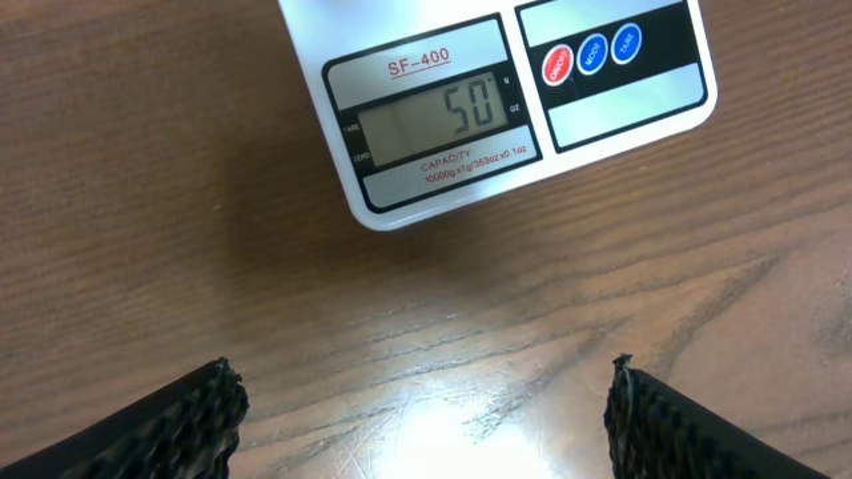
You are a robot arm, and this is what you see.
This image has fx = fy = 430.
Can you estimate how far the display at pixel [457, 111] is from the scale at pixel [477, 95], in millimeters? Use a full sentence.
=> Between the scale at pixel [477, 95] and the display at pixel [457, 111], the distance is 9 millimeters.
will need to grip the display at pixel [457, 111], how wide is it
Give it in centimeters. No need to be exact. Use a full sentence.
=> The breadth of the display at pixel [457, 111] is about 2 centimeters.
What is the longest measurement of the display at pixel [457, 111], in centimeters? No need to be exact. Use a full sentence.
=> The maximum extent of the display at pixel [457, 111] is roughly 5 centimeters.
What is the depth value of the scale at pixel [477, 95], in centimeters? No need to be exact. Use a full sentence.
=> The range from the camera to the scale at pixel [477, 95] is 15 centimeters.
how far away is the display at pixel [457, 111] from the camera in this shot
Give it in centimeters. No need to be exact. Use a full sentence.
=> From the lens, the display at pixel [457, 111] is about 15 centimeters away.
